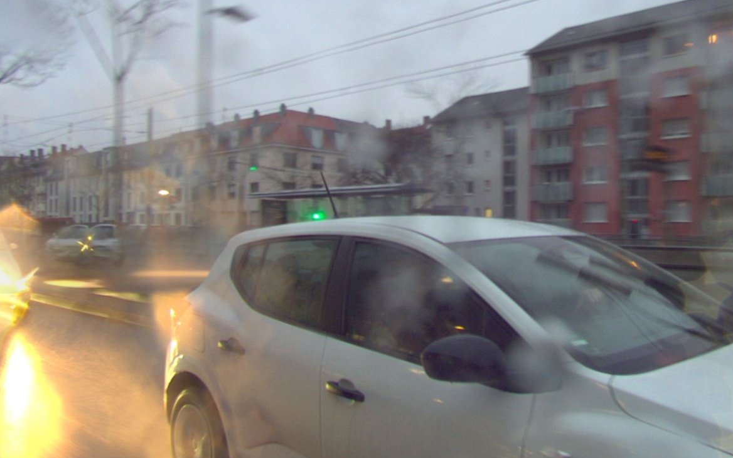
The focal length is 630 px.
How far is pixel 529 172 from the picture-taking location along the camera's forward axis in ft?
172

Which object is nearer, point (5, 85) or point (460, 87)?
point (460, 87)

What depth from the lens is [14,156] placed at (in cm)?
5978

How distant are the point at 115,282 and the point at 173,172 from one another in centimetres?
7297

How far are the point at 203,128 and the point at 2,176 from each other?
5744cm

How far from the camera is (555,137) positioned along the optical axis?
150 ft

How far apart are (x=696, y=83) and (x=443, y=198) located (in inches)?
1074

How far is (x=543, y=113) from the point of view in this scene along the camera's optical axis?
46.3 metres

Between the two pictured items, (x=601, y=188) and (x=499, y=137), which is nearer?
(x=601, y=188)

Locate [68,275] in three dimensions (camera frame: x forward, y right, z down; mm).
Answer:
(14436, -6337, 969)

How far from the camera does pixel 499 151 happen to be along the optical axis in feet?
180

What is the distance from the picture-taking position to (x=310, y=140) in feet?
230

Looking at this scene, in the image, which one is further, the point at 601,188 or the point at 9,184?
the point at 9,184

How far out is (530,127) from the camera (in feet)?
151

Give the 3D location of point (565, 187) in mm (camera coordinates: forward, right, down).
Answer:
(43322, 14297, -2914)

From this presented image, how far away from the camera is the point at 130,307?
1052cm

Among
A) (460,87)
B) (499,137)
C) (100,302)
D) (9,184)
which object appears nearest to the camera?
(100,302)

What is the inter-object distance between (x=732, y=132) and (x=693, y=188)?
4062mm

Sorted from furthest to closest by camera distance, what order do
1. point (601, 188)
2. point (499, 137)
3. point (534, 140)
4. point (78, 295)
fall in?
point (499, 137)
point (534, 140)
point (601, 188)
point (78, 295)

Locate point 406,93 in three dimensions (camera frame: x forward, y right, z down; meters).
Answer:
(21.08, 1.41, -4.45)

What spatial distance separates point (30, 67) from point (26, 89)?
32.2 inches

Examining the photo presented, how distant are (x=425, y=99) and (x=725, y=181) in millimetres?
24150

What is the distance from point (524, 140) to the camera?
52.7 m
